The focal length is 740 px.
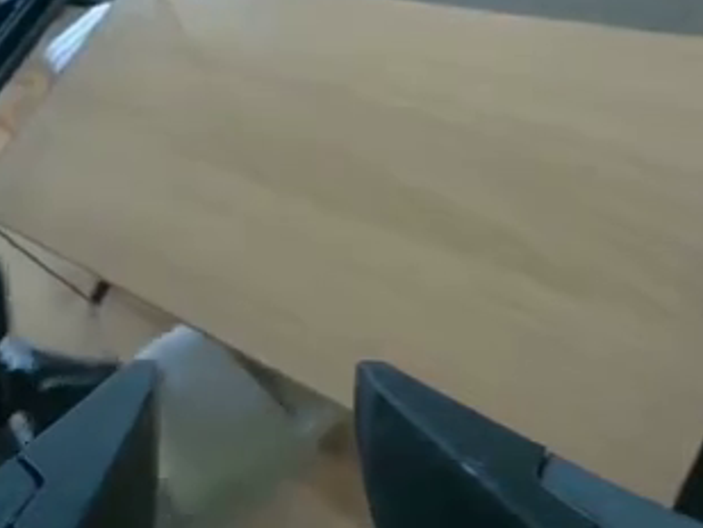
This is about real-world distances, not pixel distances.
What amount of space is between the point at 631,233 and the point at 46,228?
285mm

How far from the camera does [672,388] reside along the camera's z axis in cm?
25.0

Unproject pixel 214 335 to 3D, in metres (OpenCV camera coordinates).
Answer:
(-0.061, 0.032, 0.325)

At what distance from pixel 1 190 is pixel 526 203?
298 mm

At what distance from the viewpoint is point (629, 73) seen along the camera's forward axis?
0.312m

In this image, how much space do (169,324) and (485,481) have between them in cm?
47.1

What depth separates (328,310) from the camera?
0.310 meters

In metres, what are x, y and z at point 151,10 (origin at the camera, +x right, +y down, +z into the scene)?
(-0.124, -0.158, 0.447)

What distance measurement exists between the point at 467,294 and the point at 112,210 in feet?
0.646

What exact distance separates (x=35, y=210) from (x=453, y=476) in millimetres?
376

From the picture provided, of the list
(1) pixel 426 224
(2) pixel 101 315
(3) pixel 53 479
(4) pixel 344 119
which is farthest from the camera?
(2) pixel 101 315

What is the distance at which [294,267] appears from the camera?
1.074 feet

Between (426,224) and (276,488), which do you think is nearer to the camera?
(426,224)

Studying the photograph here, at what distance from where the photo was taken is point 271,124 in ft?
1.222

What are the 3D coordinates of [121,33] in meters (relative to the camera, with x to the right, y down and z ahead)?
(-0.143, -0.145, 0.448)

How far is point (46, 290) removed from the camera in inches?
22.51

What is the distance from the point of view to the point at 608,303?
27.0 cm

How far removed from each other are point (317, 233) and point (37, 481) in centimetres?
26.7

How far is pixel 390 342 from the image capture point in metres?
0.291

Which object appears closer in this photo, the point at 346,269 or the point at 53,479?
the point at 53,479

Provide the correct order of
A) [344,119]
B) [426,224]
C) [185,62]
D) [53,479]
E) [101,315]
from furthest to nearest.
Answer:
[101,315] → [185,62] → [344,119] → [426,224] → [53,479]

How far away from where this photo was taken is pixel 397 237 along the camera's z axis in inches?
12.29
